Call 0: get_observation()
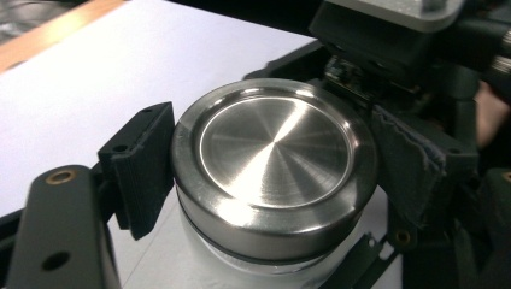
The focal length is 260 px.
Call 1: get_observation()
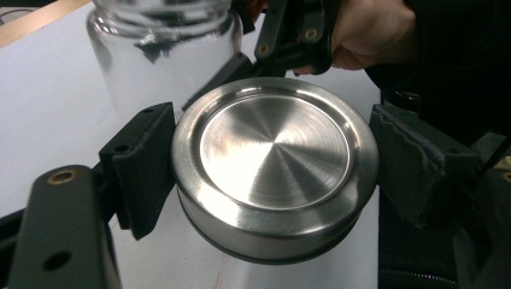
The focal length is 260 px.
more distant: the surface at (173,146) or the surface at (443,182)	The surface at (173,146).
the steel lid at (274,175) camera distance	9 cm.
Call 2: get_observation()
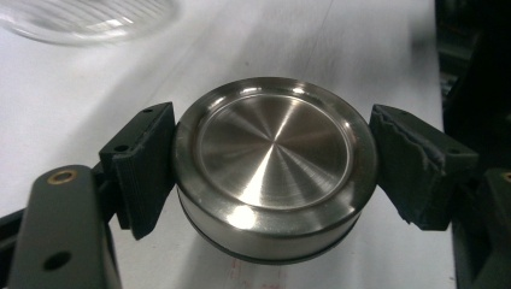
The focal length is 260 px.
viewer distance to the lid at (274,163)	9 cm.
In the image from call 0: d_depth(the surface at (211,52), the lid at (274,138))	30 cm.
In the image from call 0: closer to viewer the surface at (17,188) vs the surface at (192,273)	The surface at (192,273).
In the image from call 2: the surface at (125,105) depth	17 cm.
